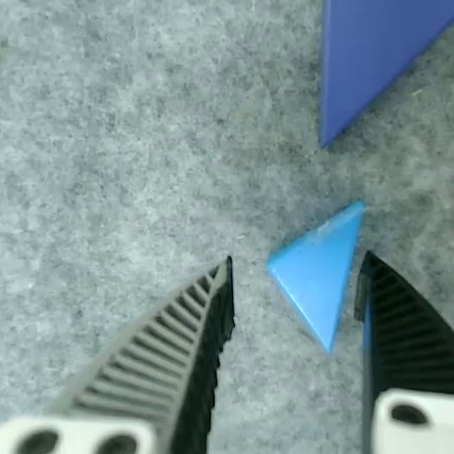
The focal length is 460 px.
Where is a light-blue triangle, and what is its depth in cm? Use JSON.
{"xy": [317, 270], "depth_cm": 13.8}
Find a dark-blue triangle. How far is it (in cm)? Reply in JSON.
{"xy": [391, 26], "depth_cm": 12.2}
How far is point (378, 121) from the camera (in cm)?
13.6
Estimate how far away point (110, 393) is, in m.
0.08
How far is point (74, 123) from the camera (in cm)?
13.7
